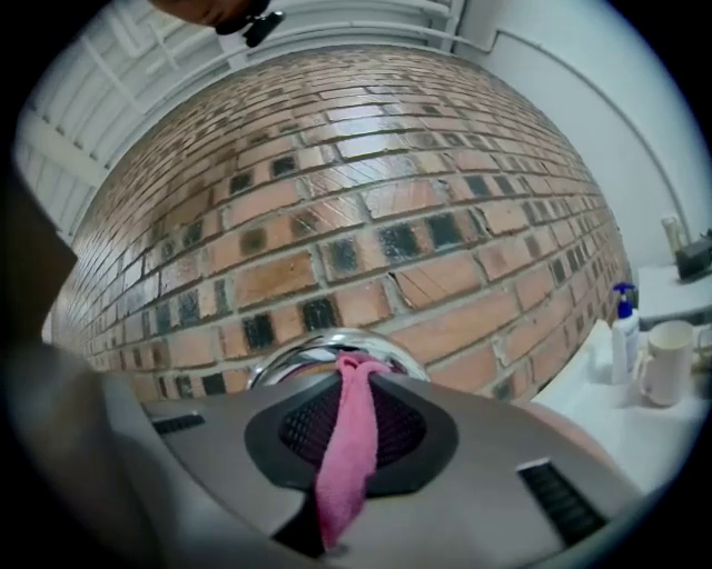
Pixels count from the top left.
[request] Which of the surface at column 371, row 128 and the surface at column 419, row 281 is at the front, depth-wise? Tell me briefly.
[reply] Looks like the surface at column 419, row 281.
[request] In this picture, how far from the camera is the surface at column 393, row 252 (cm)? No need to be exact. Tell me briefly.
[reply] Approximately 21 centimeters.
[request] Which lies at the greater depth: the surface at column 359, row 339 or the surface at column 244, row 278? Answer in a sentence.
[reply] That's the surface at column 244, row 278.
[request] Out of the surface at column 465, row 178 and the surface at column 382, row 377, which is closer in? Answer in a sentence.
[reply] The surface at column 382, row 377 is nearer the lens.
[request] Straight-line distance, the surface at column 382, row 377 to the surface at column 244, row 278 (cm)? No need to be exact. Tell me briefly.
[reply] Approximately 20 centimeters.
